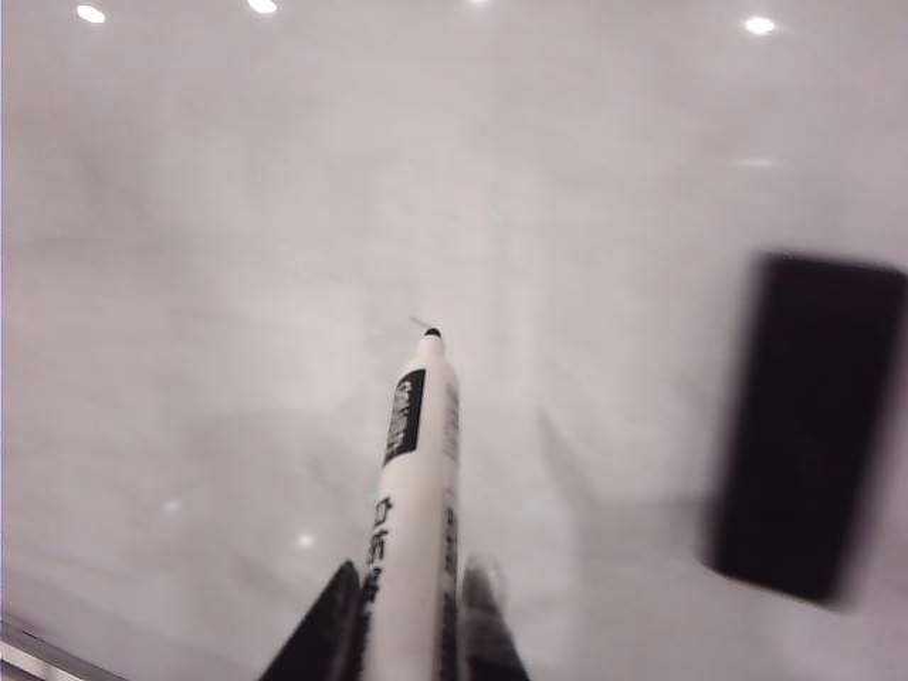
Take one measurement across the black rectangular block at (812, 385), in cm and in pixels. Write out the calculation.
Physical span ~ 12.6 cm
Edge pixels: (769, 589), (839, 260)
Span in pixels = sqrt((839 - 769)**2 + (589 - 260)**2) = 336 px
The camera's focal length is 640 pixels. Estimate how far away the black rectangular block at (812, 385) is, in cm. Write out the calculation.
Depth = focal length * physical span / span in pixels = 640 * 12.6 / 336 = 24.0 cm
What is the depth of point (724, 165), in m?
0.245
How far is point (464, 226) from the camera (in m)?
0.292
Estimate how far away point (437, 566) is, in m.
0.098
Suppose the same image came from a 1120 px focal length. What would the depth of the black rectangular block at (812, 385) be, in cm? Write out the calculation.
Depth = focal length * physical span / span in pixels = 1120 * 12.6 / 336 = 42.0 cm
